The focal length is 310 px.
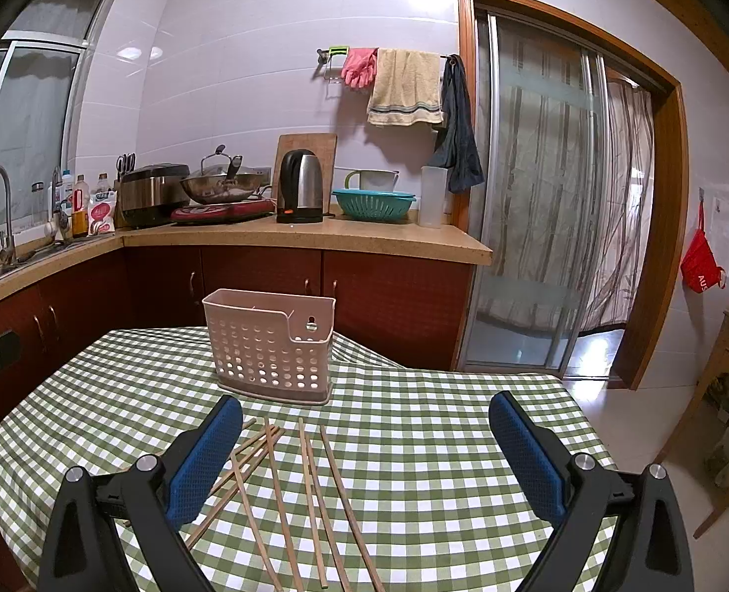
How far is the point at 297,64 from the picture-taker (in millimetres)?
1050

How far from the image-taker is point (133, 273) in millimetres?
821

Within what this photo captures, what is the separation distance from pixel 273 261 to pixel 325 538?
659mm

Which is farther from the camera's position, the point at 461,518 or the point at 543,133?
the point at 543,133

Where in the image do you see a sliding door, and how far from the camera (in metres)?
[539,203], 1.384 metres

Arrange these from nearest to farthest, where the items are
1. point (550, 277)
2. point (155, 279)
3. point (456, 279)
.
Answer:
point (456, 279)
point (155, 279)
point (550, 277)

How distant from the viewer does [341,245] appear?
2.343 ft

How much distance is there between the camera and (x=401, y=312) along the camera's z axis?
0.771 meters

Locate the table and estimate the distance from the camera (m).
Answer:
(460,426), 0.389 m

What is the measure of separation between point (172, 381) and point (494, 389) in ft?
1.809

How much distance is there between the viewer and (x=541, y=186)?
135.3 centimetres

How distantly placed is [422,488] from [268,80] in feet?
5.025

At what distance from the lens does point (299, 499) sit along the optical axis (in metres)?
0.264

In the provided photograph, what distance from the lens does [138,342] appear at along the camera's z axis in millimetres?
522

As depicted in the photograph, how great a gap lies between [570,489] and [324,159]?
1.276 metres

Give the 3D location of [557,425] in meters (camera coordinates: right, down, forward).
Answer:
(0.306, 0.199, 0.377)

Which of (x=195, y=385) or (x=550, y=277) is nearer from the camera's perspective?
(x=195, y=385)

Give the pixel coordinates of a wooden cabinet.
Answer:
(728, 356)

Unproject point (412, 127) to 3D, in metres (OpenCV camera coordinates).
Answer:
(0.199, -0.701, 1.111)

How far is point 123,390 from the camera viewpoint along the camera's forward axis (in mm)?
372
